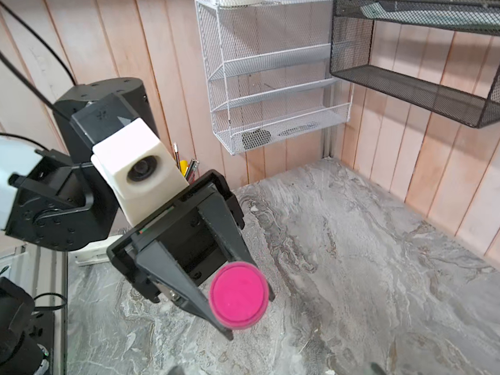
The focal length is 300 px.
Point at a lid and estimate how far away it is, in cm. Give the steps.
Pixel: (240, 286)
Edges: (209, 295), (268, 295)
Size in pixels = 268 − 209 = 59 px
Real size ≈ 3.2 cm
Distance from the camera = focal length × real size ÷ size in pixels = 300 × 3.2 ÷ 59 = 16.3 cm
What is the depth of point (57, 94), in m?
0.562
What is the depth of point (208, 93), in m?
0.669
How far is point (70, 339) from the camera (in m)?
0.474
